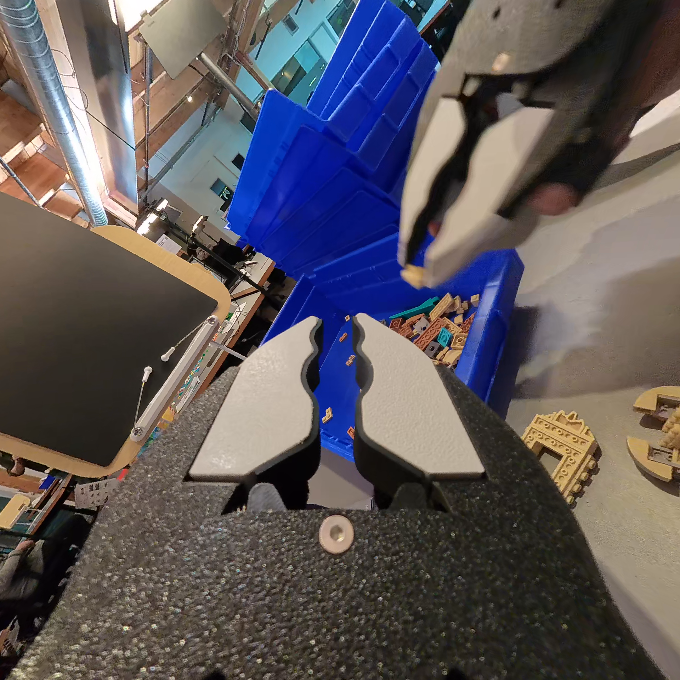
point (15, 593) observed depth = 239.4 centimetres
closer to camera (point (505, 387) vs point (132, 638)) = point (132, 638)
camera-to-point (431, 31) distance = 289.5 centimetres
